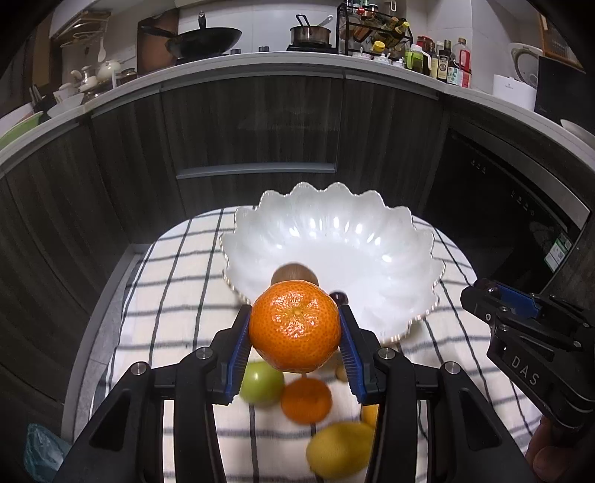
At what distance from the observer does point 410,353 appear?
0.761 feet

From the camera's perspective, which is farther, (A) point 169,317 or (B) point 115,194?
(B) point 115,194

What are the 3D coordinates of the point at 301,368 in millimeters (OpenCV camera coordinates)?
(3, 49, 89)

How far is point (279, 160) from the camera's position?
2.444ft

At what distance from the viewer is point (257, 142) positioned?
2.271 ft

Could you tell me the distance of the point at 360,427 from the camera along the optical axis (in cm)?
14.3

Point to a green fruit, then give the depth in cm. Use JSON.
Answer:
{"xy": [260, 383], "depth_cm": 17.5}

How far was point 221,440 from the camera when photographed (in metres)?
0.16

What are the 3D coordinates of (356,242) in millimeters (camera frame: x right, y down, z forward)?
(102, -16, 368)

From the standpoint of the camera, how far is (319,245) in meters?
0.36

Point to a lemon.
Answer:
(340, 448)

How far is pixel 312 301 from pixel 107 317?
1076mm

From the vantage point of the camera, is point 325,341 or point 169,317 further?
point 169,317

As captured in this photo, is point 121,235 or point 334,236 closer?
point 334,236

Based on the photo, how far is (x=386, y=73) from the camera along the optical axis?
507mm

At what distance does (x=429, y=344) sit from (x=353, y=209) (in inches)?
9.69

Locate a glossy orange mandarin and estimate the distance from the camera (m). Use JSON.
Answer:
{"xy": [295, 326], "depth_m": 0.091}

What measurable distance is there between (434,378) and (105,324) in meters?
1.11

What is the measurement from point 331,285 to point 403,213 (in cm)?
16.4

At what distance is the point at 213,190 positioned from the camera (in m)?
0.80

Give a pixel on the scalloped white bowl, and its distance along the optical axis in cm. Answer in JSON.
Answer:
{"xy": [372, 208], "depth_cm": 36.5}
